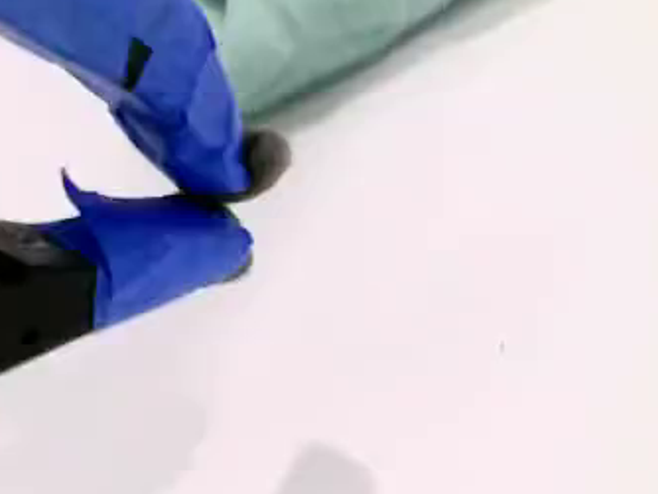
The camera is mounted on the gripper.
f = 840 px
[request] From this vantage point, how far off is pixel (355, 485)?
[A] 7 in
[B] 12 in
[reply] A
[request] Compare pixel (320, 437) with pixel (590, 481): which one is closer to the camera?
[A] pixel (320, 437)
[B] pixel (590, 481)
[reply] B
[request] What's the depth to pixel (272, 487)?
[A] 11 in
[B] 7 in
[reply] B
